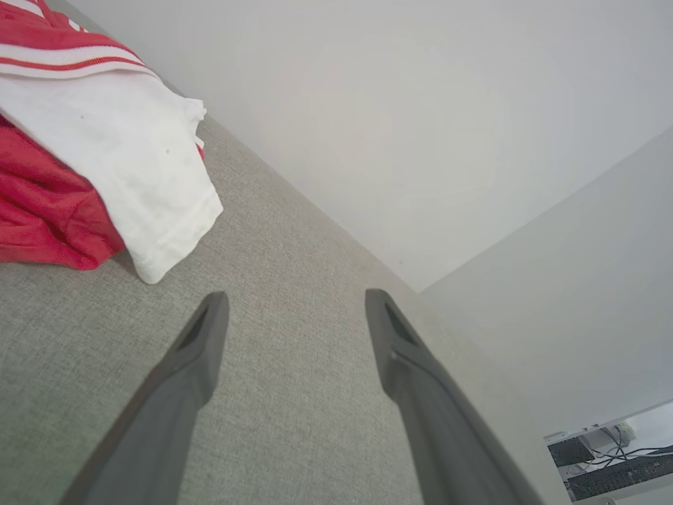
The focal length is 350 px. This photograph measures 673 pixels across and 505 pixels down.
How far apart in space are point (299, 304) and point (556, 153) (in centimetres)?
60.7

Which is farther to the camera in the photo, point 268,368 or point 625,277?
point 625,277

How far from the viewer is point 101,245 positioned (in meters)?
0.161

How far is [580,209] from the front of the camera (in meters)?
0.729

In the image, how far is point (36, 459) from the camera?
0.376ft

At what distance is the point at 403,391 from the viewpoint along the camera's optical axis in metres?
0.077

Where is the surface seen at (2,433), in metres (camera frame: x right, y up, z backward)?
(-0.122, -0.067, -0.111)

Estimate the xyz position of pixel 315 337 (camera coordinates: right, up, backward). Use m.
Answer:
(-0.016, -0.063, -0.259)

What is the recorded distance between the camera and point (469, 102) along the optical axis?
575 millimetres

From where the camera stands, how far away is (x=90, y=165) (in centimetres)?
14.0

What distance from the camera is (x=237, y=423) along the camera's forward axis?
7.03 inches

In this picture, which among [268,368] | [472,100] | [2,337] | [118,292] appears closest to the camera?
[2,337]

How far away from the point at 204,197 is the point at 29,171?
0.087 meters

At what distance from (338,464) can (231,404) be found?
0.265 ft

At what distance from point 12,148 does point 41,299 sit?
6.6 cm

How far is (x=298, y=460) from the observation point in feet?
0.636

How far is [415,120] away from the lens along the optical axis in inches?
23.12

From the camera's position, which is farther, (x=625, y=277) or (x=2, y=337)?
(x=625, y=277)

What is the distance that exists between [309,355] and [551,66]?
593 millimetres

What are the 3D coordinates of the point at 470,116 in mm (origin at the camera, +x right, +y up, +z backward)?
(224, 229, -590)

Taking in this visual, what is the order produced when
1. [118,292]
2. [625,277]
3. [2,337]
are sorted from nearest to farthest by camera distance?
[2,337]
[118,292]
[625,277]

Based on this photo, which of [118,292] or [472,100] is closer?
[118,292]

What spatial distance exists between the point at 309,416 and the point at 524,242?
70.8 centimetres
